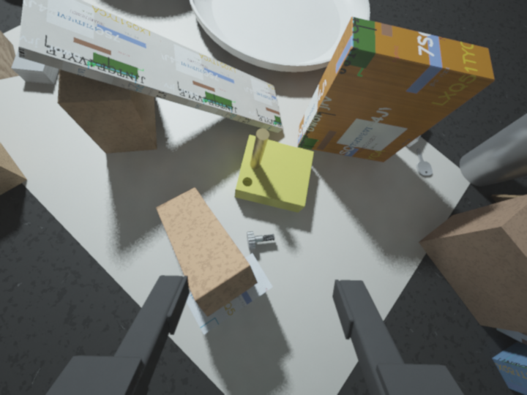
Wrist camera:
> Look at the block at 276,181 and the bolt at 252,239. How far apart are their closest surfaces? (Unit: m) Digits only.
0.034
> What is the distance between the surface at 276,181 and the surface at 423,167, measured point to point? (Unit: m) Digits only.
0.215
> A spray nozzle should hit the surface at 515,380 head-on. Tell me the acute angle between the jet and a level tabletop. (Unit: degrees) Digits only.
0
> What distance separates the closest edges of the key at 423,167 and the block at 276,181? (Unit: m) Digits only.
0.156
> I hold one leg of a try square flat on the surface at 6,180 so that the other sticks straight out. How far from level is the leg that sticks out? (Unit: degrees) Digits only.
0
